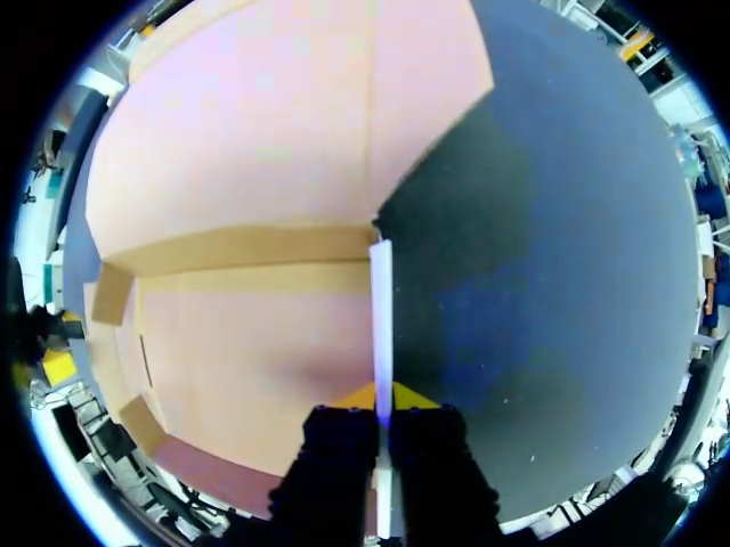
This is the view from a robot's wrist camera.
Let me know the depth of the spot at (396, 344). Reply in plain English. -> The spot at (396, 344) is at a depth of 10.7 centimetres.
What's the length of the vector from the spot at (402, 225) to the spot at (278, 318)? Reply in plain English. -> The spot at (402, 225) and the spot at (278, 318) are 7.3 centimetres apart.
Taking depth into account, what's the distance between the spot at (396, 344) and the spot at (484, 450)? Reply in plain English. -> distance from the spot at (396, 344) to the spot at (484, 450) is roughly 8.9 centimetres
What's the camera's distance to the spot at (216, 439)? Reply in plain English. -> Judging by eye, the spot at (216, 439) is 11.3 centimetres from the camera.
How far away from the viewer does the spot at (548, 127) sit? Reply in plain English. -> The z-distance from the camera to the spot at (548, 127) is 9.7 centimetres.
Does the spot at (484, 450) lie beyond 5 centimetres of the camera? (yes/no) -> Yes.
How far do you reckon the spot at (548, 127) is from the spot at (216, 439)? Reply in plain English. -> Going straight from the spot at (548, 127) to the spot at (216, 439) covers 30.5 centimetres.
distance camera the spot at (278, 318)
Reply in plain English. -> The depth at the spot at (278, 318) is 10.7 centimetres.
